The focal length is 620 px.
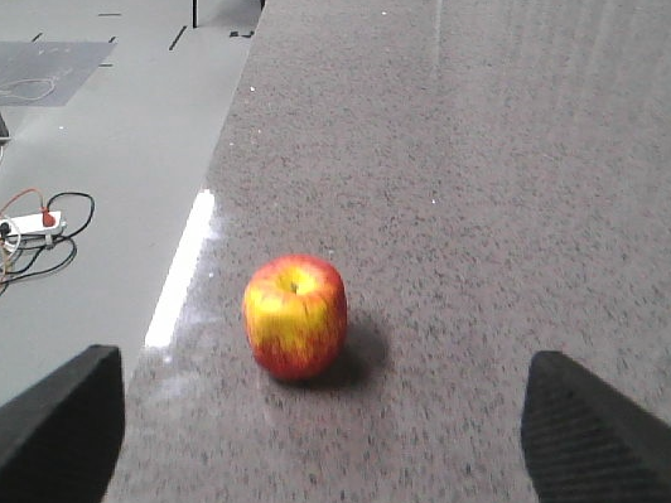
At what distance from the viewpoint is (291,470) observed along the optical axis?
1.201 feet

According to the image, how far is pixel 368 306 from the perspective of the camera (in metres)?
0.46

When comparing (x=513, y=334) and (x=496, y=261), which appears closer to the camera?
(x=513, y=334)

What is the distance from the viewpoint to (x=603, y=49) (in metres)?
0.77

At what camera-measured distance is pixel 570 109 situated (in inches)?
26.22

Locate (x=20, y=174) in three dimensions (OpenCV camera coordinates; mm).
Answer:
(-1079, -265, 2134)

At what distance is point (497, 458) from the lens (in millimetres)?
368

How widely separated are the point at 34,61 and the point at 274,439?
2.95 meters

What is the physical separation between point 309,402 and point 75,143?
2156mm

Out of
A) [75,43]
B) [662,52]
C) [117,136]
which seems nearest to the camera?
[662,52]

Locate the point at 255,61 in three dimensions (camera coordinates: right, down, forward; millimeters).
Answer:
(-102, -243, 789)

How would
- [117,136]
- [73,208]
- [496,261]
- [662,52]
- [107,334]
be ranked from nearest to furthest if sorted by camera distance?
[496,261] → [662,52] → [107,334] → [73,208] → [117,136]

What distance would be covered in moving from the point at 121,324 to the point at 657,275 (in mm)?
1388

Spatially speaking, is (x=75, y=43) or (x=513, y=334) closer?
(x=513, y=334)

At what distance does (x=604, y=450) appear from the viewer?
0.09m

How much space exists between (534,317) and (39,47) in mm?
3107

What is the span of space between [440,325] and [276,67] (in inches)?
17.94

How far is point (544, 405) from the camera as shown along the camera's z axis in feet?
0.37

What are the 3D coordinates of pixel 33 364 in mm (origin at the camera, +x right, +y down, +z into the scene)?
(-728, 274, 1512)

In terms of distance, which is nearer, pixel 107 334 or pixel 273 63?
pixel 273 63

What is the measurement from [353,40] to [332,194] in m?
0.34

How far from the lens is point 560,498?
104 mm

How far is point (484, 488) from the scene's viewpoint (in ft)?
1.16
